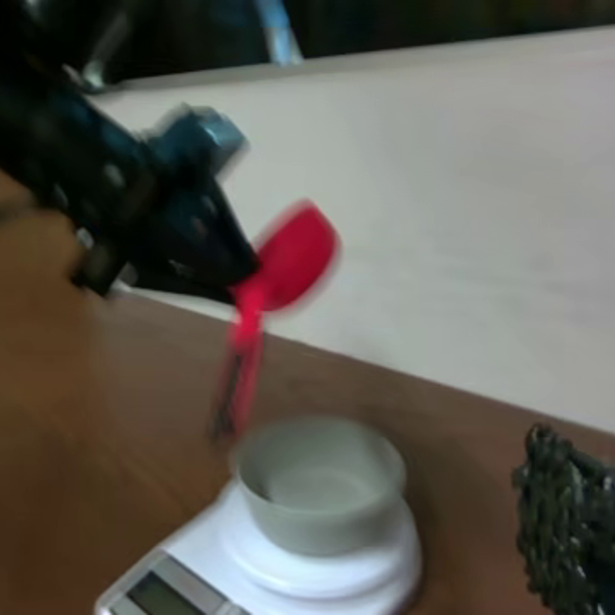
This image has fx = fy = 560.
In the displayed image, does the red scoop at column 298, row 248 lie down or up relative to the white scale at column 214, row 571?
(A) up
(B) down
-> A
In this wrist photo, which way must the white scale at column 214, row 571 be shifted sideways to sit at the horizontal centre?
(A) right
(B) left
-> A
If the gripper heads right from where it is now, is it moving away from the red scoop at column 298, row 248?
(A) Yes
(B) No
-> B
